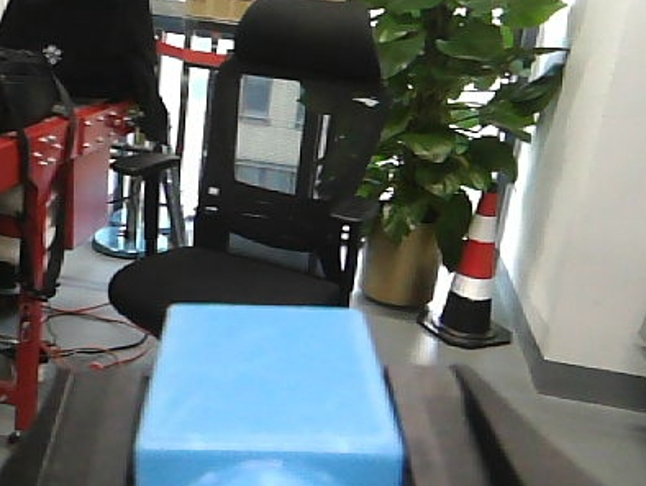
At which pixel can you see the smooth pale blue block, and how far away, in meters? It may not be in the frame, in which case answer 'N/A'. (269, 406), 0.09m
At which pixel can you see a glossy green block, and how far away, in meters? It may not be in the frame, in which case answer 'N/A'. N/A
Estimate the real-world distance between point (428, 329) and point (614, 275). 0.70m
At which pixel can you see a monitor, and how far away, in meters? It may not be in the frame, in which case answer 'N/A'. N/A
